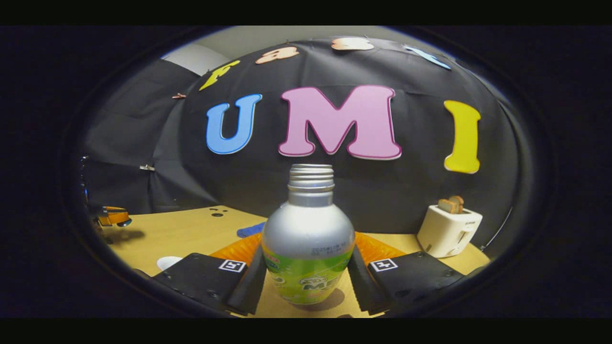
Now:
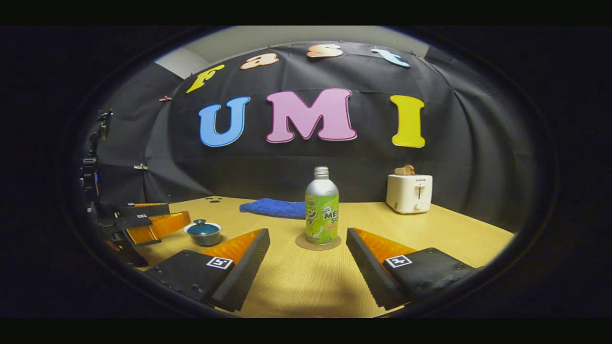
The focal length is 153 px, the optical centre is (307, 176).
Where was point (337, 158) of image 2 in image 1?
[371, 183]
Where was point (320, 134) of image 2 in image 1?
[351, 148]
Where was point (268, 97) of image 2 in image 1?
[284, 95]
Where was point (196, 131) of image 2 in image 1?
[202, 133]
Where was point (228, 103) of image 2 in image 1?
[237, 102]
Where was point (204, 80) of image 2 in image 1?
[218, 76]
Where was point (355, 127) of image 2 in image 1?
[400, 141]
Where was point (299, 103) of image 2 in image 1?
[323, 103]
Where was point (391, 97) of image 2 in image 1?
[445, 103]
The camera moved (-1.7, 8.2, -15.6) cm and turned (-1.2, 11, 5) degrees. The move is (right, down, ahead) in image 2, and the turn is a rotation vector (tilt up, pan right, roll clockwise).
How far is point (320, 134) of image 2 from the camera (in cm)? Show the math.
Match in image 1: (351, 148)
Lens distortion: too large to triangulate
Estimated depth: about 58.2 cm
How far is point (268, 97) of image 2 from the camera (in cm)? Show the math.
Match in image 1: (284, 95)
Lens distortion: too large to triangulate
Estimated depth: about 57.3 cm
